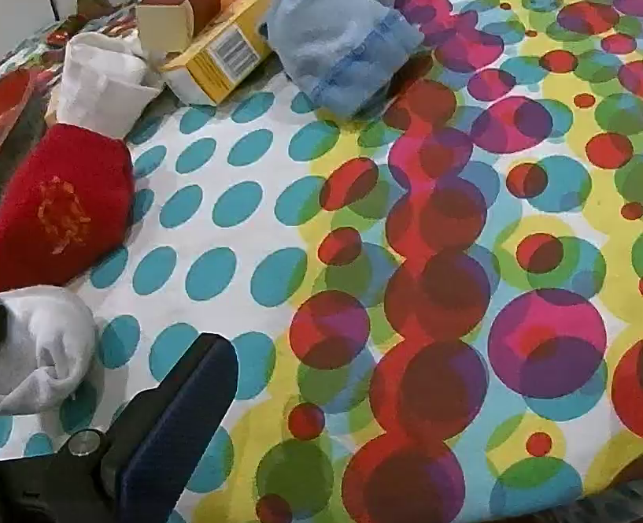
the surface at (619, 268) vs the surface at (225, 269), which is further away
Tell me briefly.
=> I'd go with the surface at (225, 269).
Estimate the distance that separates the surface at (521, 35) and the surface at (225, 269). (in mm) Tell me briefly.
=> They're about 175 mm apart.
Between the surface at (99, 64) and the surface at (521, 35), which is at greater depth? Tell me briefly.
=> The surface at (99, 64) is farther.
